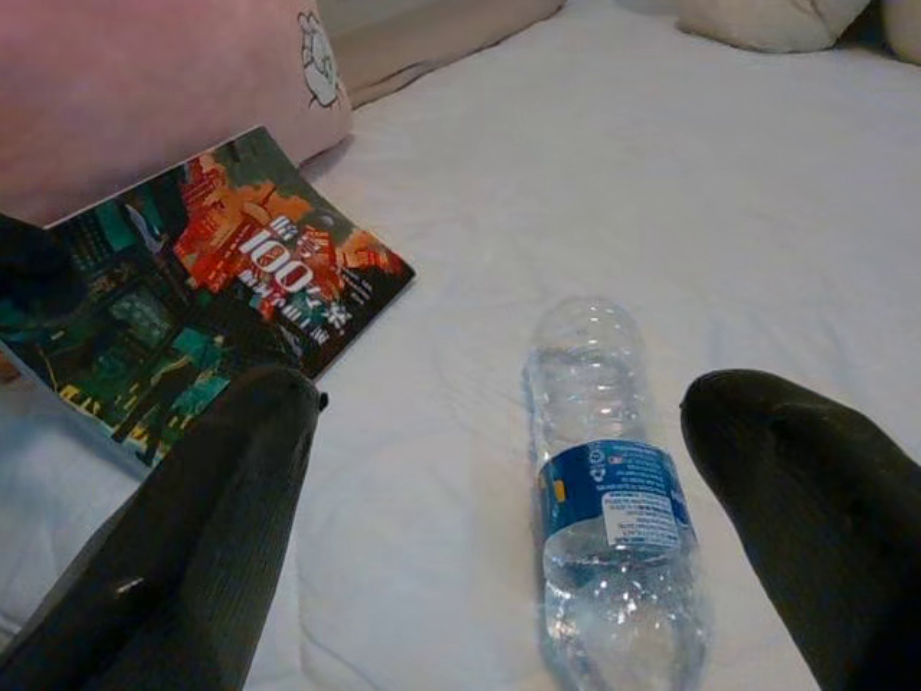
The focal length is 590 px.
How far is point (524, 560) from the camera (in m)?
0.25
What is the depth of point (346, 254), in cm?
39.2
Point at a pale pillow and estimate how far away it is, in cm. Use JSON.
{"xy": [759, 25], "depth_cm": 88.3}
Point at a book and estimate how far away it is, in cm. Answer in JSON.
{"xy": [219, 267], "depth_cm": 34.6}
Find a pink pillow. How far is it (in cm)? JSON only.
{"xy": [120, 87], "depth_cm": 31.6}
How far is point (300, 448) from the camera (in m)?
0.09
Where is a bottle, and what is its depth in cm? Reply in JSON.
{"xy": [625, 603], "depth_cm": 21.4}
